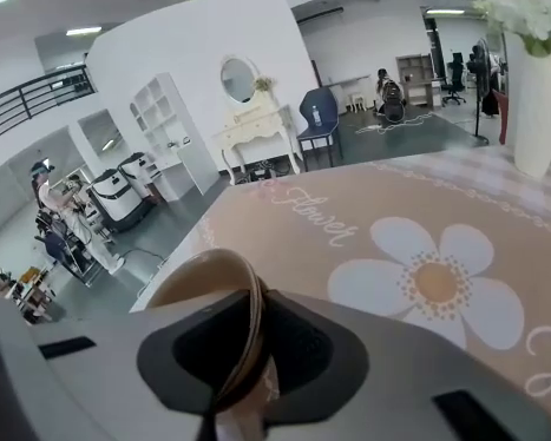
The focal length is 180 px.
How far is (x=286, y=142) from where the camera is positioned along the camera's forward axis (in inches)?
72.03

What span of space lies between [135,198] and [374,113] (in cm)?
485.8

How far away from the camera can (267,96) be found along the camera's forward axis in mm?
1790

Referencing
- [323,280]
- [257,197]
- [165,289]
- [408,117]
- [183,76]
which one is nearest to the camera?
[165,289]

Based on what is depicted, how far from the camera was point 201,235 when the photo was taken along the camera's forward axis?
0.303m

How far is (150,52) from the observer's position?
1.592m

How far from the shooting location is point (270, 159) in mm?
2458

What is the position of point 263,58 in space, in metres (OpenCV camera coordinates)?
(-0.100, -1.856, 1.573)

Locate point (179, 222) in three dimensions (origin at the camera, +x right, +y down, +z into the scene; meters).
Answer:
(-1.248, 0.039, 2.149)

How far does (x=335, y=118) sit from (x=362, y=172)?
1.762 m

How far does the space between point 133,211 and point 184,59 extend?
8.508ft

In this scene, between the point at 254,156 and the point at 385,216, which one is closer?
the point at 385,216

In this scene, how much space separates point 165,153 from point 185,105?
94.6cm

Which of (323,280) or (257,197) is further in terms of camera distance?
(257,197)

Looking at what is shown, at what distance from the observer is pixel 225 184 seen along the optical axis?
257.4 centimetres

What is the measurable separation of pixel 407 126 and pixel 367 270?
3023 millimetres

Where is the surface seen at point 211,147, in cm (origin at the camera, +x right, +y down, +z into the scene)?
(-100.3, -114.5, 256.3)

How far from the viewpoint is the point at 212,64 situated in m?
1.688

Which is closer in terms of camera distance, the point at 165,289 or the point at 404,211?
the point at 165,289

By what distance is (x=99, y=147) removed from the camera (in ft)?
13.890

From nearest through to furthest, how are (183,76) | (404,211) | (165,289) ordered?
(165,289)
(404,211)
(183,76)

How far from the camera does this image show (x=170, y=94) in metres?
1.943

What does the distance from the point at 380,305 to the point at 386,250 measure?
61mm
